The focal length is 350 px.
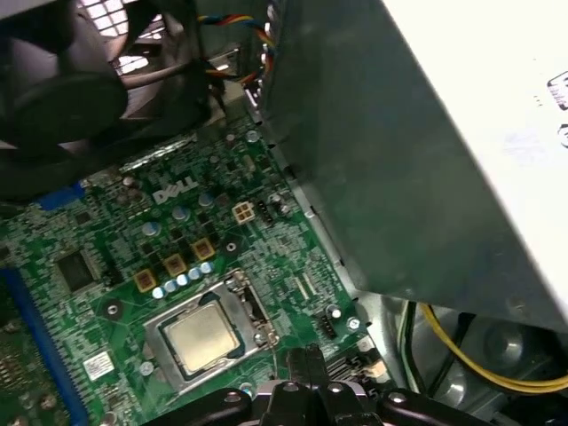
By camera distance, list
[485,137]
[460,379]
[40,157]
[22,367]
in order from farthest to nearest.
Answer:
[460,379], [22,367], [40,157], [485,137]

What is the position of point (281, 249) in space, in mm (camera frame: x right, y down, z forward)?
(-2, 20, 217)

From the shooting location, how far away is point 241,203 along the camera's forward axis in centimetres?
20.6

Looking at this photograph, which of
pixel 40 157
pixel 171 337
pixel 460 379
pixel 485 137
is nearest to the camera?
pixel 485 137

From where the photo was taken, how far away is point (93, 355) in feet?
0.64

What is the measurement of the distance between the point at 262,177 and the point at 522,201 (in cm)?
15.7

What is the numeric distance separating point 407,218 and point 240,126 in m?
0.13

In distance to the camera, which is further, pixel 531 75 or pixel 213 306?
pixel 213 306

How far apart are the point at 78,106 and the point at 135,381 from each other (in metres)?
0.15

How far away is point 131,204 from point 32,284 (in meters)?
0.07

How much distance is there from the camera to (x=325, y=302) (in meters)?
0.22

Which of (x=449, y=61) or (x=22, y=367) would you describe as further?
(x=22, y=367)

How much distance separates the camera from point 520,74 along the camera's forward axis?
8.8cm

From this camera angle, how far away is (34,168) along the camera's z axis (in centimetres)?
14.2

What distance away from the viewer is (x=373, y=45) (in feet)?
0.32

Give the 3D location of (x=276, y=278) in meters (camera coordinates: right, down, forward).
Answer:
(-0.005, 0.037, 0.214)

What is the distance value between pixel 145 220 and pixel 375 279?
0.447ft

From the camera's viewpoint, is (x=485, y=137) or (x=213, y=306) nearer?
(x=485, y=137)

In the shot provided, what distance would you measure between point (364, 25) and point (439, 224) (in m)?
0.06

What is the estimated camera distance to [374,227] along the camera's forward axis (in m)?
0.16

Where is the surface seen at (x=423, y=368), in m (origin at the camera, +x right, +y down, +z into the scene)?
(0.092, 0.100, 0.229)

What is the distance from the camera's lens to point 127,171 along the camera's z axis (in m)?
0.21

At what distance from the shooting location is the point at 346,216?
0.602 feet
